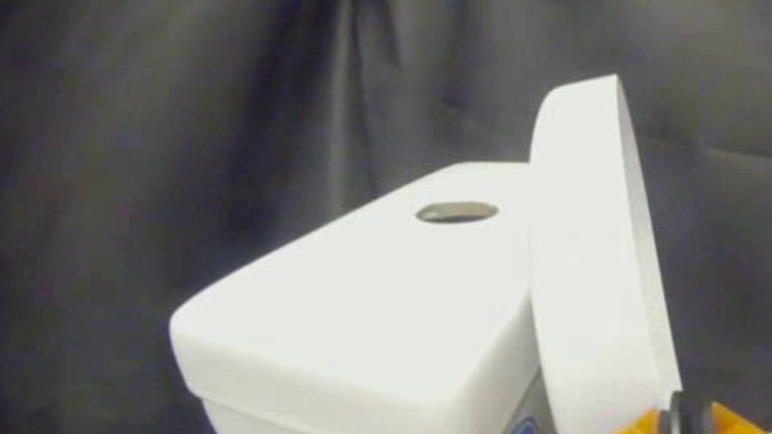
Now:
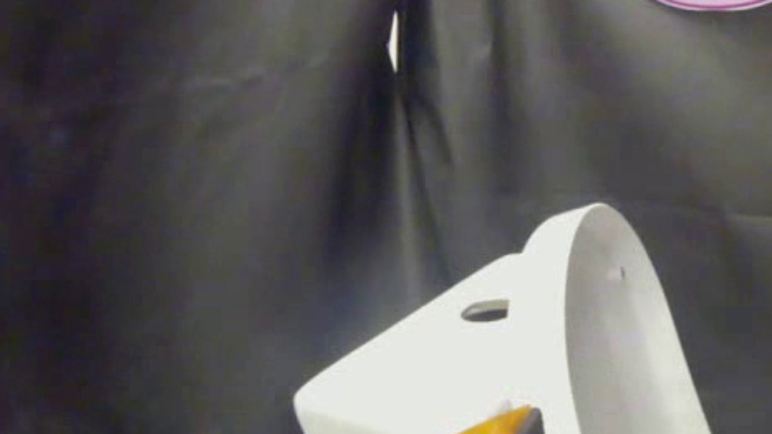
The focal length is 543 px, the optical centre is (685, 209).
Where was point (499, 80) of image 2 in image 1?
out of view
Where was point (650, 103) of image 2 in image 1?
[625, 20]
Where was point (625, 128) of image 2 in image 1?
[594, 44]
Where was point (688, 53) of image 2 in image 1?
out of view
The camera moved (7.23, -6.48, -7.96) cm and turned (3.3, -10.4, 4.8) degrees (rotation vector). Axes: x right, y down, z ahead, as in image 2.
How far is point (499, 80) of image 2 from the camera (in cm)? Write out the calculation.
Same point in image 1: out of view, so can't triangulate
Estimated depth ≈ 72.8 cm
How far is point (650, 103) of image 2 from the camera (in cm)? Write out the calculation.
Same point in image 1: (625, 20)
Lens distortion: too large to triangulate
Estimated depth ≈ 75.1 cm
